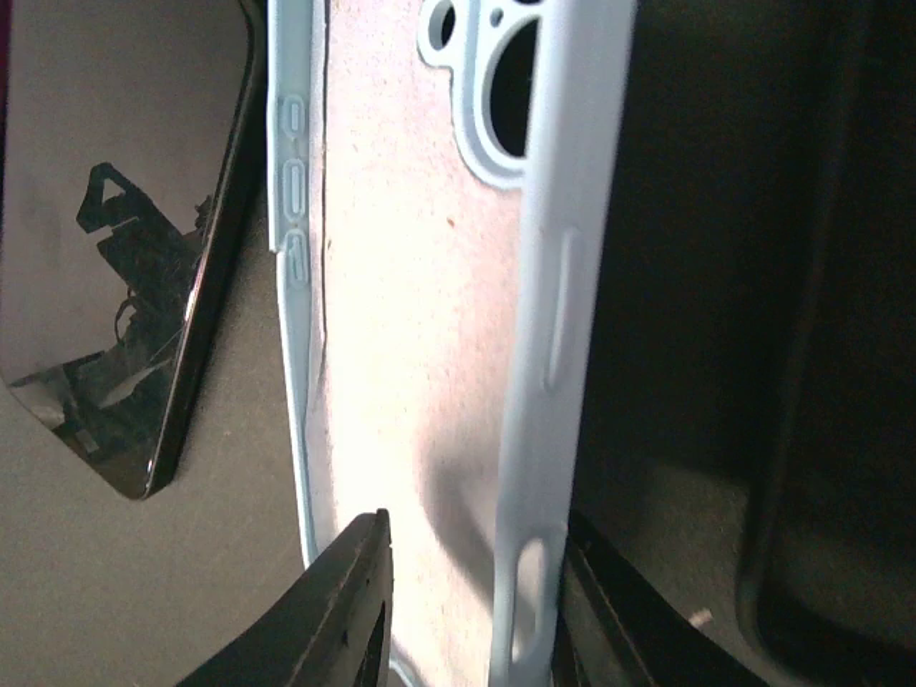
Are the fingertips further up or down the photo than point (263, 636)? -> The fingertips are further up in the photo.
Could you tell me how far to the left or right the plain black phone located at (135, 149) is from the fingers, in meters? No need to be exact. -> 0.08 meters to the left to line up with the plain black phone located at (135, 149).
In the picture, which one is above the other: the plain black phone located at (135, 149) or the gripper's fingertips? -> The plain black phone located at (135, 149) appears above the gripper's fingertips in the picture.
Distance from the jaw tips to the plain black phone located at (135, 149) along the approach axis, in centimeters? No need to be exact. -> I'd say 6 centimeters.
